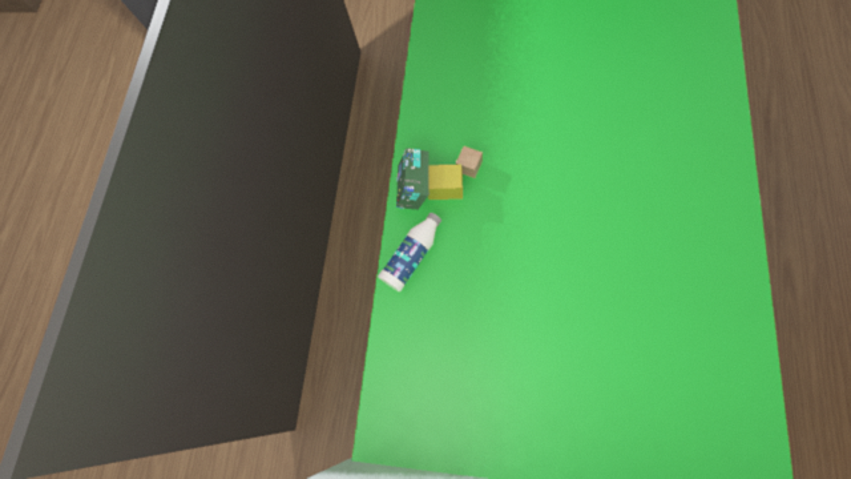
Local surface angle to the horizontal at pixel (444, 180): 0 degrees
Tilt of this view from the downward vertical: 19 degrees
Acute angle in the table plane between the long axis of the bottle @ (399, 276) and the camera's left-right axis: 56 degrees
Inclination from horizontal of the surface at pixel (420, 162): 21 degrees
